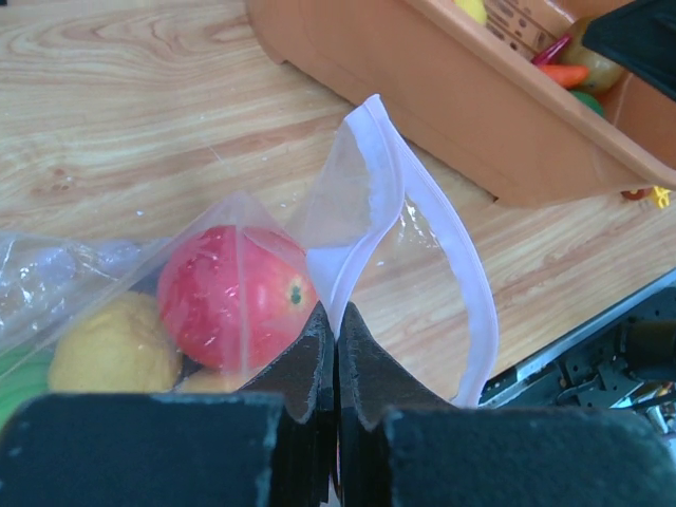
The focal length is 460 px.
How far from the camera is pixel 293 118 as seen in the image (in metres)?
0.382

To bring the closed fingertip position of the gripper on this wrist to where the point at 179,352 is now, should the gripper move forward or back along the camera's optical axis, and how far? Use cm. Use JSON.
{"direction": "forward", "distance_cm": 10.2}

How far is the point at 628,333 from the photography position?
1.523 ft

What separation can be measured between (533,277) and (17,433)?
474mm

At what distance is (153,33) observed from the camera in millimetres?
350

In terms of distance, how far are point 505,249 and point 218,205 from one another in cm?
27.5

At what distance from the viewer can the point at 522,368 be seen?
435 mm

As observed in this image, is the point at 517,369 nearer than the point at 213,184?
No

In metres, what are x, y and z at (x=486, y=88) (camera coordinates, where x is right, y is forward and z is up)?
(0.093, 0.284, 0.103)

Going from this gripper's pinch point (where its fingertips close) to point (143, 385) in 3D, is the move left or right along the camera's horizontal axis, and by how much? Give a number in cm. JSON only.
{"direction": "left", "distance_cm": 10.6}

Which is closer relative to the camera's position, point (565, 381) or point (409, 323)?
point (409, 323)

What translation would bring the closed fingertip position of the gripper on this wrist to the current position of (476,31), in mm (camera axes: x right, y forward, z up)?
(76, 97, 139)

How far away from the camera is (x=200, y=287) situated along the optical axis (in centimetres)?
23.2

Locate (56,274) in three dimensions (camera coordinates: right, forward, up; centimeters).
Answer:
(-18.9, 30.5, -1.4)

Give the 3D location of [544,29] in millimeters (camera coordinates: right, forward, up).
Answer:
(218, 477, 237)

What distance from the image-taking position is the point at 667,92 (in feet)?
0.694

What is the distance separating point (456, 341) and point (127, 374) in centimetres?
27.6

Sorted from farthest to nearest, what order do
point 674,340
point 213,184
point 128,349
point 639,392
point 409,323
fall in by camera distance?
point 639,392, point 674,340, point 409,323, point 213,184, point 128,349

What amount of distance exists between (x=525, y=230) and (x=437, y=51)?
0.809 ft

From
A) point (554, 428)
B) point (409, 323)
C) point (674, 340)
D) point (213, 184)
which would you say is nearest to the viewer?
point (554, 428)

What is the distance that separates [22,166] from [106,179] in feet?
0.168

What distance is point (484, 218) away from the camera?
44.1 cm

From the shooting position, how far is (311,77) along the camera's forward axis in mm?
394

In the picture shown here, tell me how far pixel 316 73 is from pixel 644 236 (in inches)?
16.76

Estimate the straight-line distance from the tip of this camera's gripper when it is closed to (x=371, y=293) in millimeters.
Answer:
239

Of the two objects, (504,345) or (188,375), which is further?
(504,345)

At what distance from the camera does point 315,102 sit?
0.392 metres
